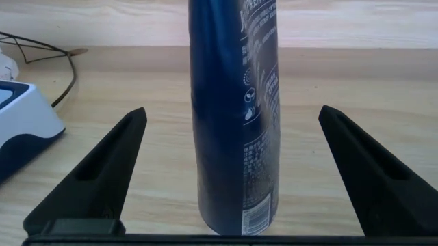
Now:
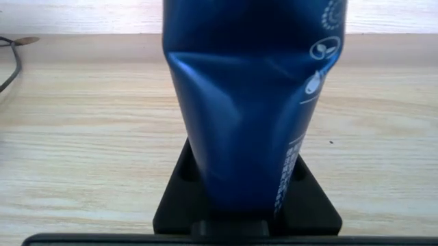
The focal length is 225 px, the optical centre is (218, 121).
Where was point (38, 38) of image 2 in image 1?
[87, 49]
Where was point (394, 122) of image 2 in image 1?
[403, 130]
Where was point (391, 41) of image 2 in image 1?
[408, 54]
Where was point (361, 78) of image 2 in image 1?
[375, 90]
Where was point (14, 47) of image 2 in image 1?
[70, 57]
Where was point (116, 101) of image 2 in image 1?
[156, 105]
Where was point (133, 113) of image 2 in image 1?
[171, 115]
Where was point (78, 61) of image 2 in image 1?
[122, 70]
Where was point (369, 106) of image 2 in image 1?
[380, 115]
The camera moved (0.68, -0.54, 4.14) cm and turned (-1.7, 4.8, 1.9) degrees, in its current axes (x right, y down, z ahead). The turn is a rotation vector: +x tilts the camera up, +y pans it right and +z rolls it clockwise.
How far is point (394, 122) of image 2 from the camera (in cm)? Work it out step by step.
In image 1: (403, 130)
Lens distortion: small
Without the rotation = (403, 130) rotated by (1.7, -4.8, -1.9) degrees = (373, 118)
Shift in x = 373 − 394 = -21 px
Pixels from centre = 373 − 218 = 155 px
Depth = (focal length × move right − pixels from centre × move ahead) / shift = (225 × 0.68 − 155 × 4.14) / (-21) = (153 − 641.7) / (-21) = -488.7 / (-21) = 23.3 cm
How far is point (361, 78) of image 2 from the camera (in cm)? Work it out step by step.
In image 1: (375, 90)
Lens distortion: small
Without the rotation = (375, 90) rotated by (1.7, -4.8, -1.9) degrees = (348, 80)
Shift in x = 348 − 361 = -13 px
Pixels from centre = 348 − 218 = 130 px
Depth = (focal length × move right − pixels from centre × move ahead) / shift = (225 × 0.68 − 130 × 4.14) / (-13) = (153 − 538.2) / (-13) = -385.2 / (-13) = 29.6 cm
